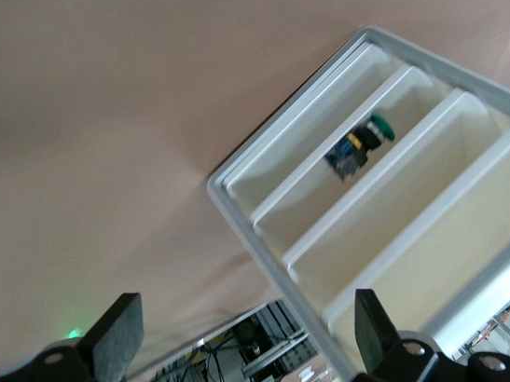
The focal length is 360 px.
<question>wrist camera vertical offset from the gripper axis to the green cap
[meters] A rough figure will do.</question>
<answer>Up by 0.08 m.</answer>
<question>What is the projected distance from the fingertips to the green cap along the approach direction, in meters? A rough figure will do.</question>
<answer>0.23 m.</answer>
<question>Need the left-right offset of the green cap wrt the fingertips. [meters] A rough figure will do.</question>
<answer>Right by 0.12 m.</answer>
